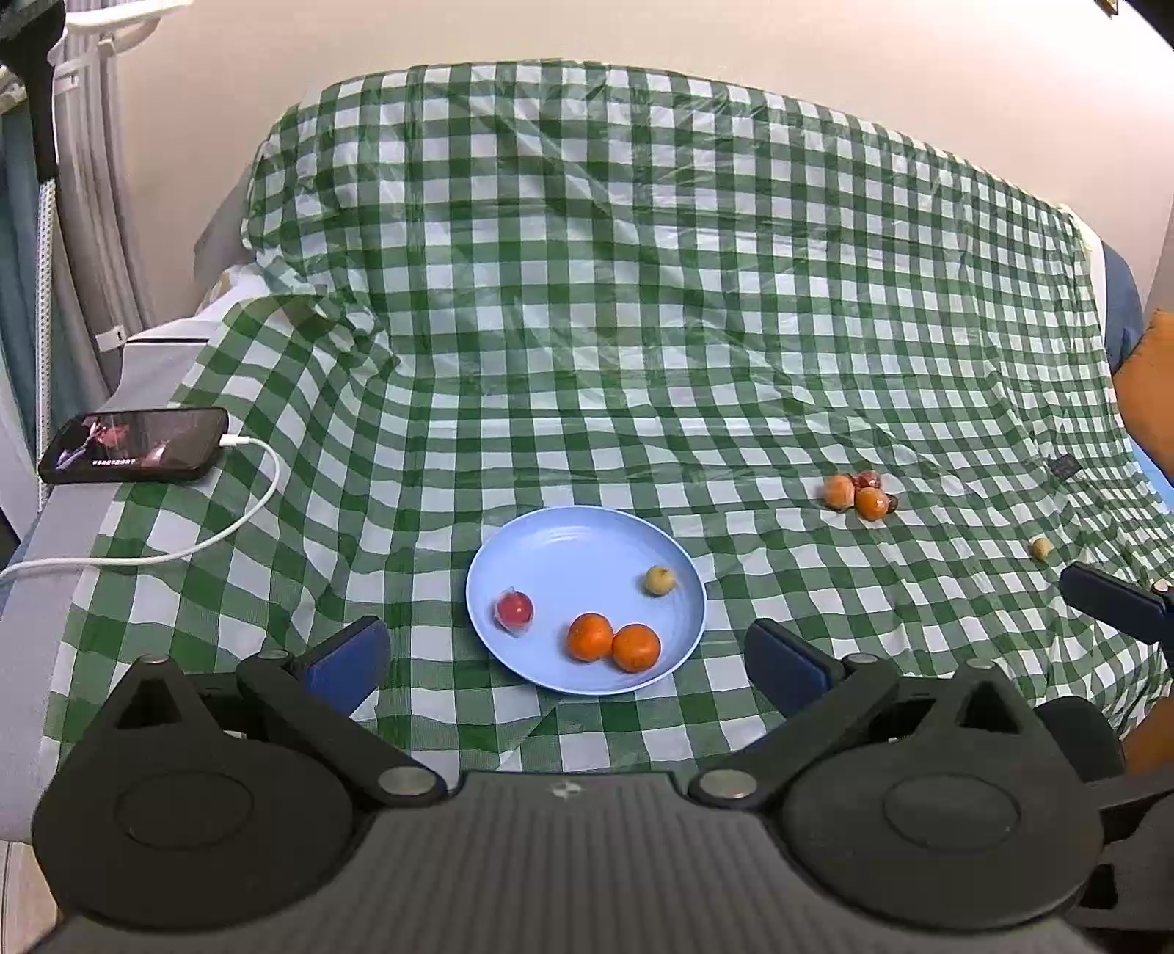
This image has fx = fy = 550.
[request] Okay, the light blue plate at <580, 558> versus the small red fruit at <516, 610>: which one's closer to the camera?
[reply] the small red fruit
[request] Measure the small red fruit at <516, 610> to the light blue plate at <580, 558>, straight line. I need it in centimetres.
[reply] approx. 9.4 centimetres
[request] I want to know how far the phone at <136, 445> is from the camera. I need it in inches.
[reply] approx. 12.0 inches
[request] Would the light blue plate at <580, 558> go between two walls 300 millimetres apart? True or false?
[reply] true
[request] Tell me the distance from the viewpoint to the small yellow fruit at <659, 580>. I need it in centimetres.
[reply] approx. 46.4 centimetres
